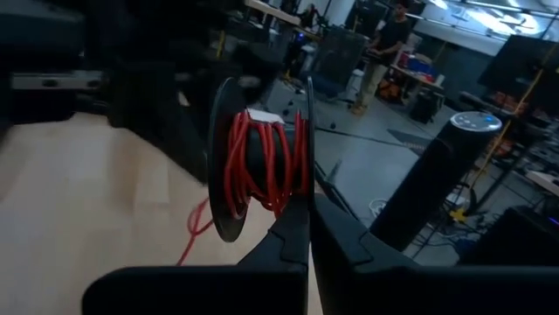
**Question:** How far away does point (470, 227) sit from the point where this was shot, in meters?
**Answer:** 2.151 meters from the camera.

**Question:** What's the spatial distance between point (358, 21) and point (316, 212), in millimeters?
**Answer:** It's about 4188 millimeters.

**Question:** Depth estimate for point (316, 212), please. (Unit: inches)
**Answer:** About 3.5 inches.

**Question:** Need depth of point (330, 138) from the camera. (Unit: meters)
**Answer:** It's 3.267 meters away.

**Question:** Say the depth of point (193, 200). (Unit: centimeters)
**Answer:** 42.3 centimeters, roughly.

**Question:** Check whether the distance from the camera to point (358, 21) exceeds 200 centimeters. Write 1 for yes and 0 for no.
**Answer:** 1

